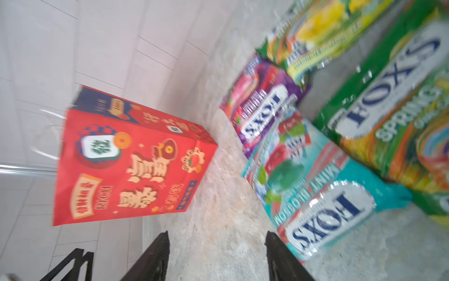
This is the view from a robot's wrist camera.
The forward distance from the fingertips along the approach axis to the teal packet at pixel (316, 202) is 52 millimeters.
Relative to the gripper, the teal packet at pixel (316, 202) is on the right.
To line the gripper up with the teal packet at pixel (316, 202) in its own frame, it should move 93 millimeters to the right and 23 millimeters down.
